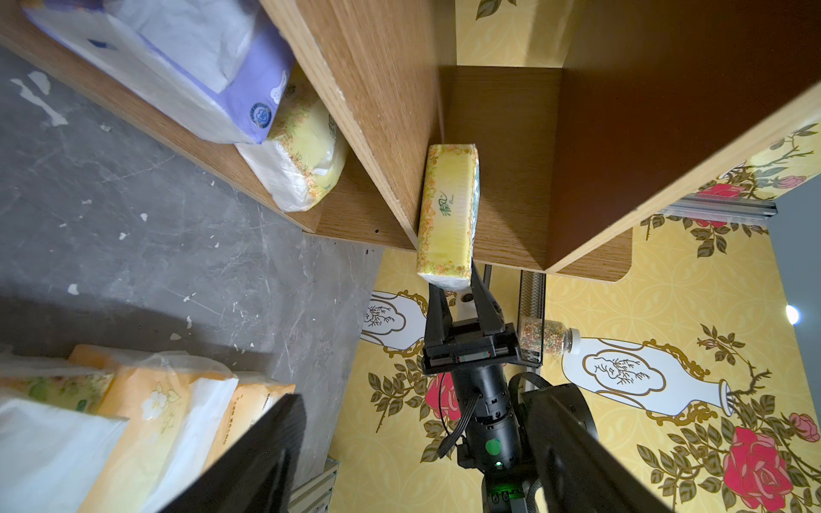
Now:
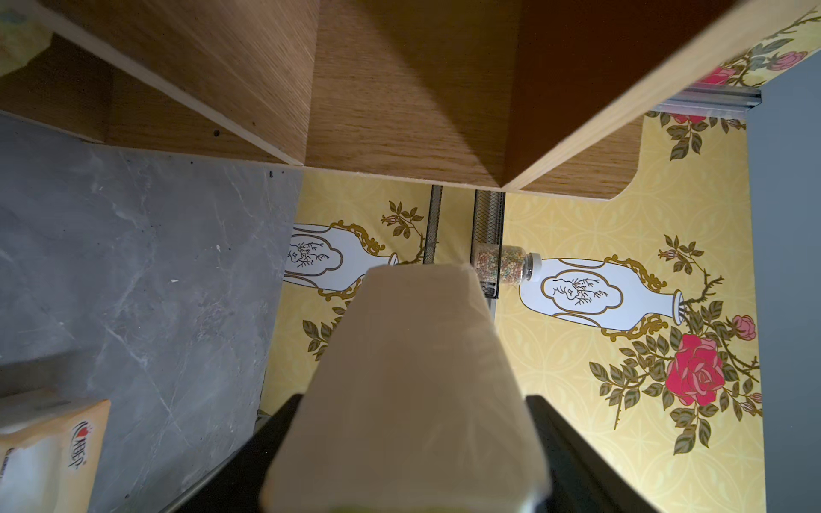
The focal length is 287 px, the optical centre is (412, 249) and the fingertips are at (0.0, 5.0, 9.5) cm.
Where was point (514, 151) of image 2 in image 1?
[550, 250]
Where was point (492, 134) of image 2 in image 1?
[538, 239]
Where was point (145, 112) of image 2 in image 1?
[339, 218]
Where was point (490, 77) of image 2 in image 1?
[535, 208]
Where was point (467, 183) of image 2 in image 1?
[522, 266]
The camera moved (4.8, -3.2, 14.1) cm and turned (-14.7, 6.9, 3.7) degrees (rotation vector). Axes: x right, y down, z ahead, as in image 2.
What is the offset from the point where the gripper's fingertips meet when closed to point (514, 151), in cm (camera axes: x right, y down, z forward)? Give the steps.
Match in image 1: (550, 250)
Lens distortion: small, but non-square pixels can throw off triangulation
Depth by eye ~ 17.7 cm
Right of the camera ~ 6.3 cm
Down from the camera ~ -5.7 cm
Offset = (right, down, depth) - fingertips = (6.3, -5.7, 17.7) - (0.0, 5.0, 9.5) = (6.3, -10.7, 8.2) cm
Between the fingers? no
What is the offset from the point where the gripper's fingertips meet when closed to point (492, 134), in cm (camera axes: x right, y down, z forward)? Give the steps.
Match in image 1: (538, 239)
Lens distortion: small, but non-square pixels can throw off triangulation
Depth by eye ~ 19.5 cm
Right of the camera ~ 5.5 cm
Down from the camera ~ -7.3 cm
Offset = (right, down, depth) - fingertips = (5.5, -7.3, 19.5) - (0.0, 5.0, 9.5) = (5.5, -12.3, 10.0) cm
Between the fingers? no
